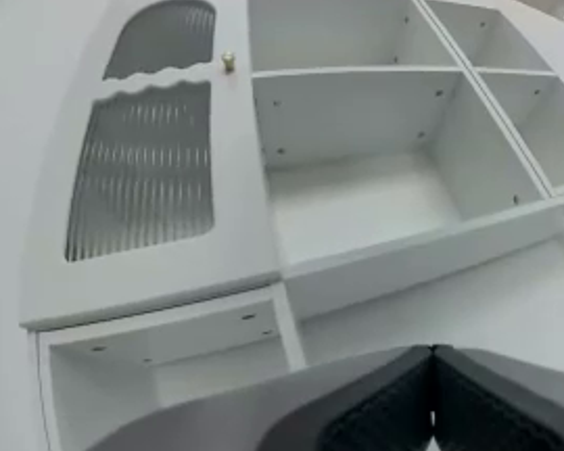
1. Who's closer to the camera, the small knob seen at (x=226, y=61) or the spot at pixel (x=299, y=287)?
the spot at pixel (x=299, y=287)
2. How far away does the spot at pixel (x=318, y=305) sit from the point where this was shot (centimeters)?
roughly 50 cm
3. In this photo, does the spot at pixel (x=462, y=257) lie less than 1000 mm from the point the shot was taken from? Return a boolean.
true
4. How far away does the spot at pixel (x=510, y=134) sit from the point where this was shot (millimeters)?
roughly 409 mm
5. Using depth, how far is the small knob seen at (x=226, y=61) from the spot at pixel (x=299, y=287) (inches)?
roughly 13 in
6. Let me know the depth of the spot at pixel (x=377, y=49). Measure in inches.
roughly 30 in
